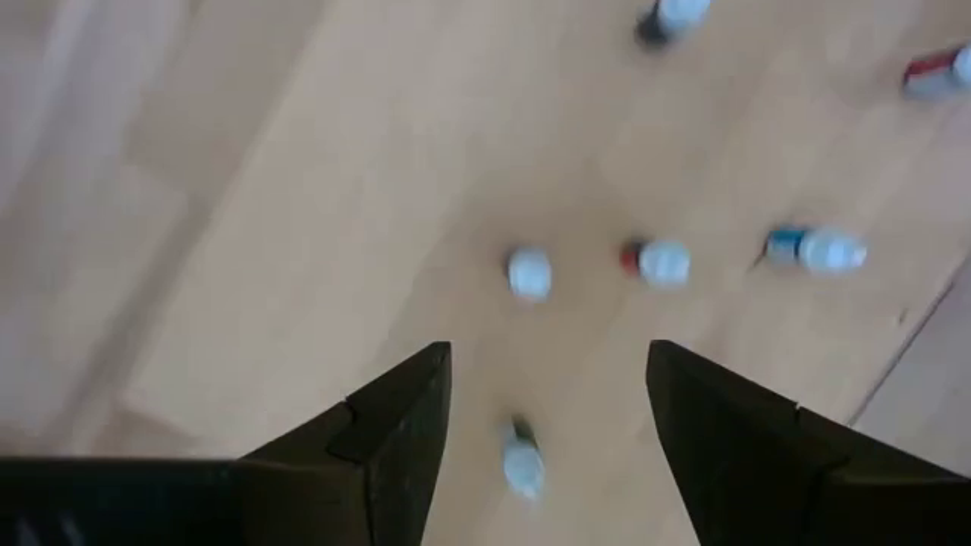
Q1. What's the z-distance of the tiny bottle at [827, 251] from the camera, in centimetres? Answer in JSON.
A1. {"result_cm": 21.4}

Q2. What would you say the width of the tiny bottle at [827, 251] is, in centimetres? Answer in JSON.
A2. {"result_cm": 1.9}

